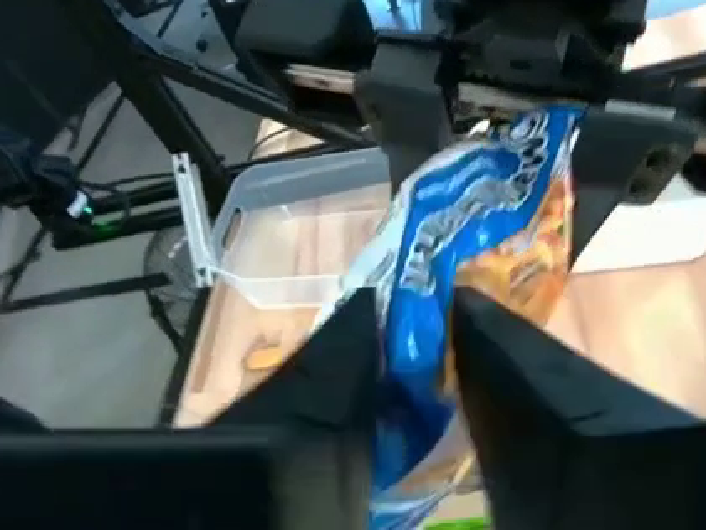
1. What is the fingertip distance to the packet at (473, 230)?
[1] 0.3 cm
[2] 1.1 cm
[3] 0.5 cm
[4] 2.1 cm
[4]
